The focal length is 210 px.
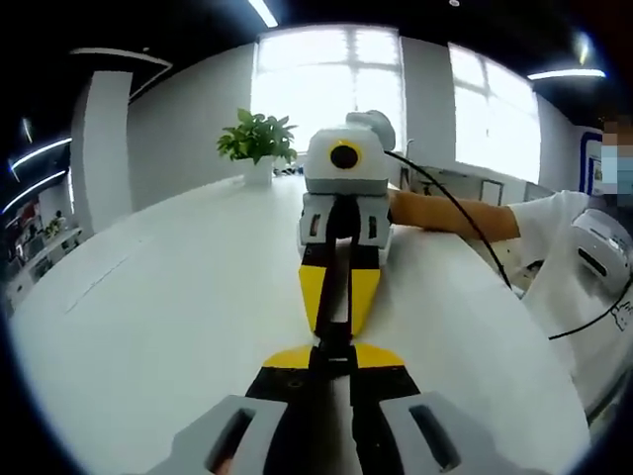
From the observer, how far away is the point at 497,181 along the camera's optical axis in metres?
1.97

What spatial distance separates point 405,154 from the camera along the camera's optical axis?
6.919 feet

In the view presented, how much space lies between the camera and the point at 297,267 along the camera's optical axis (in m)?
0.22

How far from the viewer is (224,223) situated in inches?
14.42

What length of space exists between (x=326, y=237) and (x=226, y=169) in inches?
98.52

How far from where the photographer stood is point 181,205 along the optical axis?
59.4 centimetres

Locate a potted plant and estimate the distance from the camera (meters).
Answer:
(257,139), 0.774 meters

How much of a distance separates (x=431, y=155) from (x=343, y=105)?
3.836 ft

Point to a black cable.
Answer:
[482,237]

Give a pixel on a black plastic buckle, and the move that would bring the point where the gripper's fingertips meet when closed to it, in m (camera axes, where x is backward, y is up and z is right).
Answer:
[335, 345], offset (0.006, -0.009, 0.009)

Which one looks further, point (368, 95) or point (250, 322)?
point (368, 95)

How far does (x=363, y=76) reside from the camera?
5.835 feet

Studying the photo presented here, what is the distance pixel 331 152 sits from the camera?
6.34 inches

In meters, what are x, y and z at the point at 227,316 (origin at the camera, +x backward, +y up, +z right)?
(-0.149, -0.054, -0.078)

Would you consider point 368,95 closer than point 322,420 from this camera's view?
No

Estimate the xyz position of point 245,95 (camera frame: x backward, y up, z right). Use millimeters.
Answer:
(-1820, 1768, -919)

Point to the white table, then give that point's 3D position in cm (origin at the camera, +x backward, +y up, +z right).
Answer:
(168, 287), at (-17.9, -4.3, -17.0)

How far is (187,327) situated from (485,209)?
41.1 centimetres

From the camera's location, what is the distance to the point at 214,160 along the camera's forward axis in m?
2.13

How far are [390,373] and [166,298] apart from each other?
207 mm

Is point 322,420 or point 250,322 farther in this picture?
point 250,322
